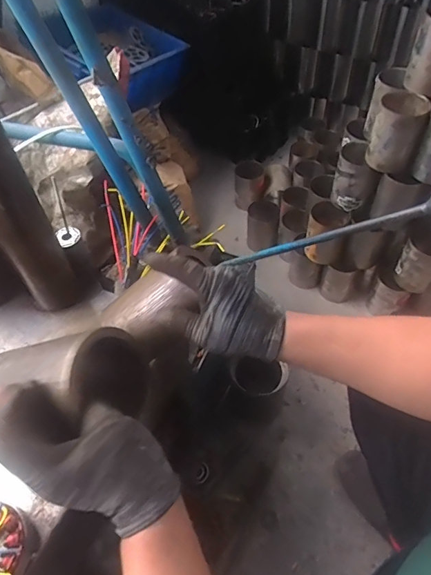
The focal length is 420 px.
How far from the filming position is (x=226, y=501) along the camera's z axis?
2.772 feet

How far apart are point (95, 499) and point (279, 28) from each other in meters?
1.48

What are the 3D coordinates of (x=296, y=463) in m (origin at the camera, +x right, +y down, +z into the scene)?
(0.171, 0.369, 0.906)

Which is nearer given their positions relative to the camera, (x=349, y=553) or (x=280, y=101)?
(x=349, y=553)

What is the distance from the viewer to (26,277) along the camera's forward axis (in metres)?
0.56

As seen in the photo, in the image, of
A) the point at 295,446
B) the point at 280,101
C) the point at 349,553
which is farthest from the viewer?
the point at 280,101

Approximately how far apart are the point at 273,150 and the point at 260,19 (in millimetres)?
424

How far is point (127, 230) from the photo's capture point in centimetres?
73.5

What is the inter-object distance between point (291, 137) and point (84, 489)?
1.45 meters

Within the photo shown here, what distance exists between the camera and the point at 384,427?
54.2 cm

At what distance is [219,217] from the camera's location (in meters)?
1.36

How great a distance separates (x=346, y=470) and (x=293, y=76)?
4.126ft

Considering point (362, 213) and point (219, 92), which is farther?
point (219, 92)

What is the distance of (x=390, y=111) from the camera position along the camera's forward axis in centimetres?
76.3

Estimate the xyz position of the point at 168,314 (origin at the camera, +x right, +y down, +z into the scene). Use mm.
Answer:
(-49, 28, 455)

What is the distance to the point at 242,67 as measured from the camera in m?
1.43

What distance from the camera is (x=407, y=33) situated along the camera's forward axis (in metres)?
1.17

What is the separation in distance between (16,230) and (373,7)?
125.2 centimetres

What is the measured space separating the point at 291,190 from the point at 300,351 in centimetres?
89.7

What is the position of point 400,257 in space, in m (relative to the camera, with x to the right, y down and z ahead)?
(0.423, -0.070, 0.951)

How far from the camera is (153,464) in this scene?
36.1cm

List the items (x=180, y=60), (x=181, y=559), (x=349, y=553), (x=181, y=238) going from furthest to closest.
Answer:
(x=180, y=60) > (x=349, y=553) > (x=181, y=238) > (x=181, y=559)

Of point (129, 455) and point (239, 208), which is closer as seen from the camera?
point (129, 455)
